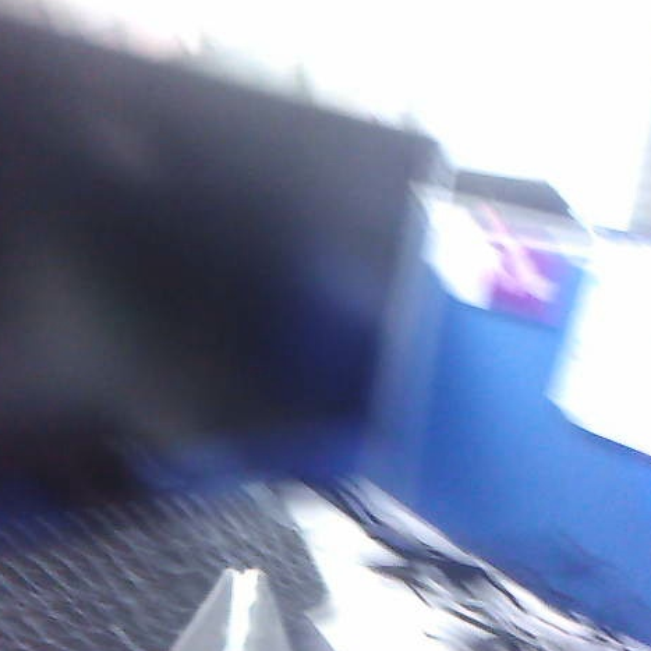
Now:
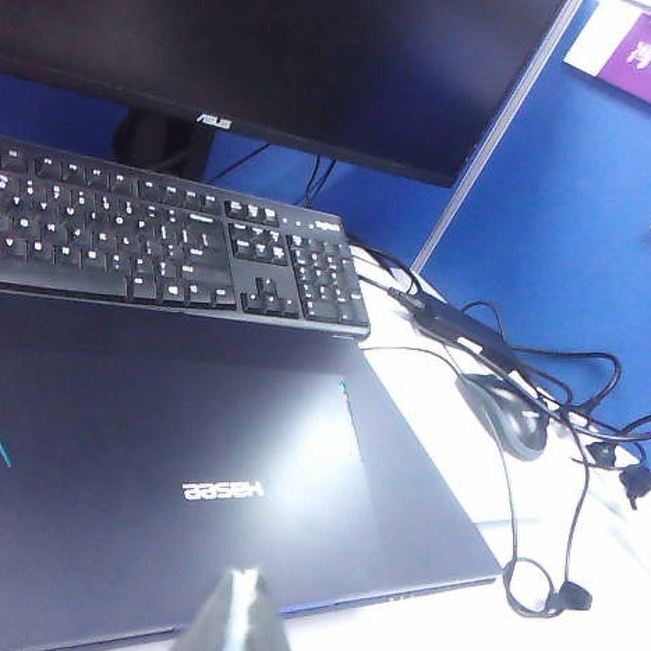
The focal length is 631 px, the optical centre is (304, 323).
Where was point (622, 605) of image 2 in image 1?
out of view
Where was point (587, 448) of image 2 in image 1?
out of view
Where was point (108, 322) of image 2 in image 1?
out of view
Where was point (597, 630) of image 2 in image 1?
out of view
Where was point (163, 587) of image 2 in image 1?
out of view
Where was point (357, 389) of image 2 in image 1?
out of view
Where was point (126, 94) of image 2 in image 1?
[72, 489]
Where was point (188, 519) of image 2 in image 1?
out of view
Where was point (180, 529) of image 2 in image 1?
out of view
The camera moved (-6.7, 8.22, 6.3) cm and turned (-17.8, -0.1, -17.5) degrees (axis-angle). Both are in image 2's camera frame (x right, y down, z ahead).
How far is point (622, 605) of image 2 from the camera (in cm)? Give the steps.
Match in image 1: out of view, so can't triangulate
Depth: about 47.2 cm
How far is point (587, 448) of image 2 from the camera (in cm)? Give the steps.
Match in image 1: out of view, so can't triangulate
Depth: about 63.6 cm
